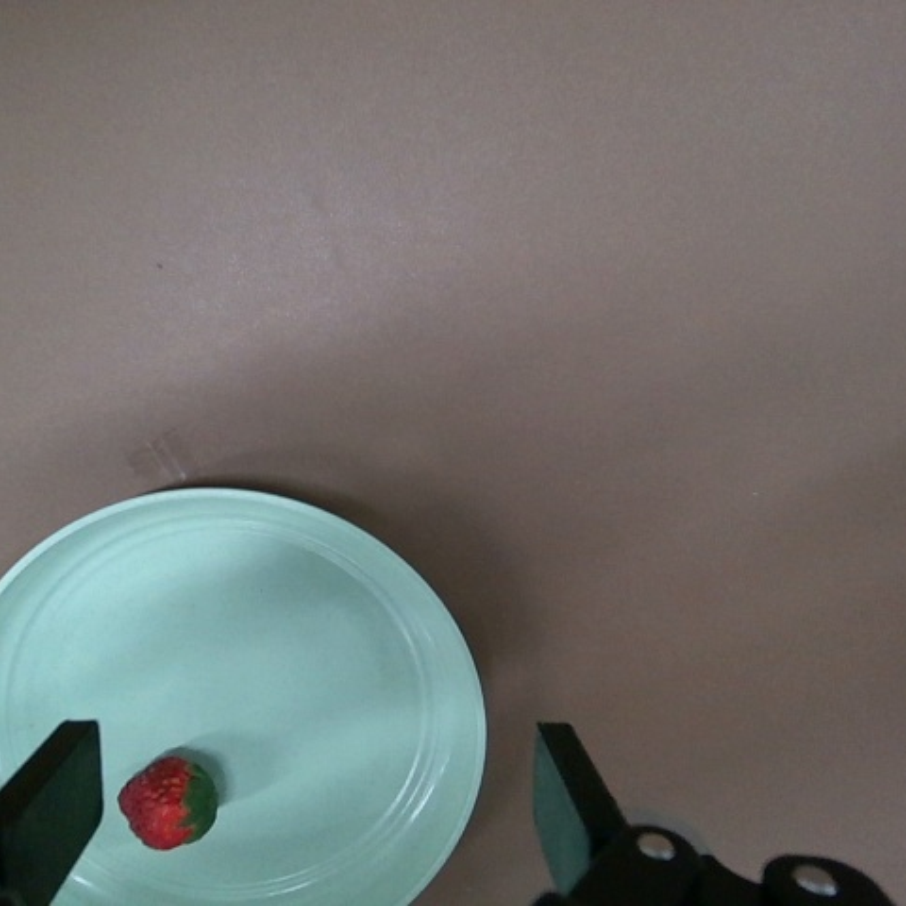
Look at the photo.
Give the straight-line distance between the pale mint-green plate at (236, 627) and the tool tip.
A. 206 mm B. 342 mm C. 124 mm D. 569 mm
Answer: C
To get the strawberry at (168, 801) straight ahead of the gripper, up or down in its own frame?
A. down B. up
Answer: A
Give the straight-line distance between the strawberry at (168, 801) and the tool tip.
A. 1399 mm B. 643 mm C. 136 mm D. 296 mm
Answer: C
